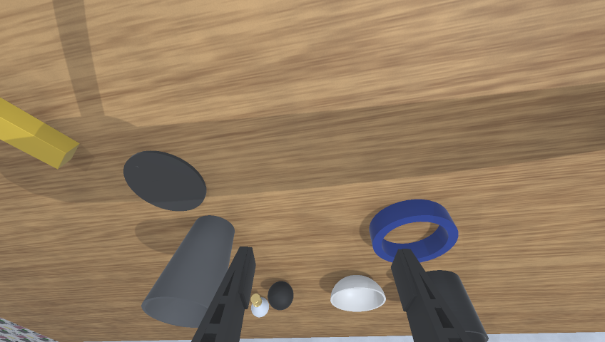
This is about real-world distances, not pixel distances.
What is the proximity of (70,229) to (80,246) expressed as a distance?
0.046 metres

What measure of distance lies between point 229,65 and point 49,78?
0.158 m

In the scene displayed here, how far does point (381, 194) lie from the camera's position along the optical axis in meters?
0.277

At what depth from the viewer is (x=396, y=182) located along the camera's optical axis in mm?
264

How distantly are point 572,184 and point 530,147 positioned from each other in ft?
0.272

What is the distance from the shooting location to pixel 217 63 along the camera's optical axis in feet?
0.635

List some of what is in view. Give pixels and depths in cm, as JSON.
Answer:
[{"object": "block", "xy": [34, 136], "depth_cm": 22.3}, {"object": "ball", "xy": [280, 295], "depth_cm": 38.1}, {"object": "coaster", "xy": [165, 180], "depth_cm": 27.1}, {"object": "cup", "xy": [192, 274], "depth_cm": 24.3}, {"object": "bowl", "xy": [357, 296], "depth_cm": 41.3}, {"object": "bulb", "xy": [259, 306], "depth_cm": 42.7}]

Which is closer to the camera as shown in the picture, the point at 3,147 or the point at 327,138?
the point at 327,138

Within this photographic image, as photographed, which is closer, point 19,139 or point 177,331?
point 19,139

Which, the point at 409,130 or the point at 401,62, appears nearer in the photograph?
the point at 401,62

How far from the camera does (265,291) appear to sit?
0.439 m

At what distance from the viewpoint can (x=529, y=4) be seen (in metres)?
0.162

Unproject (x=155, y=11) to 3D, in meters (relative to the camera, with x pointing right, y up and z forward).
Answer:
(-0.105, 0.114, 0.173)

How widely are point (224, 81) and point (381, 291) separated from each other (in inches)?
13.81

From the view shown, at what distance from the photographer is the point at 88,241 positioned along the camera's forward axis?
0.361m

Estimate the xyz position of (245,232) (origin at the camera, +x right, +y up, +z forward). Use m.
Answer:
(-0.079, -0.085, 0.332)

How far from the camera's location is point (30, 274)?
0.435m

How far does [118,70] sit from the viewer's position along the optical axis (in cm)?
20.0
